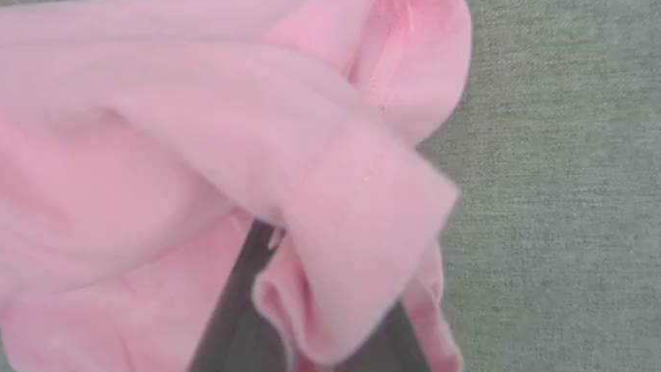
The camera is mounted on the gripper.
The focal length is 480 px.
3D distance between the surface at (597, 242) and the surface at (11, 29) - 18.7 centimeters
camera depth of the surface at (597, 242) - 12.9 centimeters
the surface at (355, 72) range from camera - 12.1 centimeters
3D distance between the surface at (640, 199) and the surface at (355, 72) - 7.7 centimeters
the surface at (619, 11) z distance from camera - 11.8 centimeters
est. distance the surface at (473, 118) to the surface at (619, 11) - 4.2 centimeters
